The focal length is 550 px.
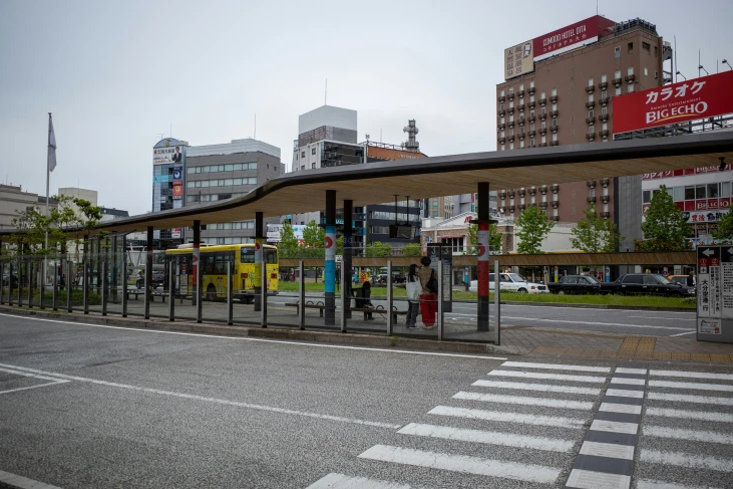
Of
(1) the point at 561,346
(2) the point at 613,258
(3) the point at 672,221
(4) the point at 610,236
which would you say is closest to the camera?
(1) the point at 561,346

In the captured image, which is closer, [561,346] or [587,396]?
[587,396]

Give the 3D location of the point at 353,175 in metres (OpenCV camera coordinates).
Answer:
(-0.34, -1.81, 14.52)

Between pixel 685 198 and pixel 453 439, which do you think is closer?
pixel 453 439

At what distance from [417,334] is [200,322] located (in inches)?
313

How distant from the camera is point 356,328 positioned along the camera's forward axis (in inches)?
576

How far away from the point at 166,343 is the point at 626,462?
1153 centimetres

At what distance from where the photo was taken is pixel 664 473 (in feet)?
15.9

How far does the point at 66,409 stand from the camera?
738 centimetres

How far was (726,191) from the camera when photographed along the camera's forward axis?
178 feet

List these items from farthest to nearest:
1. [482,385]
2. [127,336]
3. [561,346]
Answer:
[127,336] > [561,346] > [482,385]

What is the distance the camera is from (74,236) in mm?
36081

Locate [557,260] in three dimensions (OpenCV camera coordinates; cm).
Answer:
(1060, 89, 3075)

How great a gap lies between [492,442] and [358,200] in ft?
48.0

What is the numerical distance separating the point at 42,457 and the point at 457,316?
9260 millimetres

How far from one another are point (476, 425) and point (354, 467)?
6.42ft

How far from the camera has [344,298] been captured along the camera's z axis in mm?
14932

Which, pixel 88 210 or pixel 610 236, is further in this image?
pixel 610 236

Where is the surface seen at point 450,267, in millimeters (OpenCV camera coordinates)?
(2029, 555, 13332)

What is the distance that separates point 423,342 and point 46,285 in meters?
19.8

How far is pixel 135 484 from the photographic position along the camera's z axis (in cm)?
474

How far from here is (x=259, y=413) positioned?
6.99 m

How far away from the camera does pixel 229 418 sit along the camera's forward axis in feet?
22.2
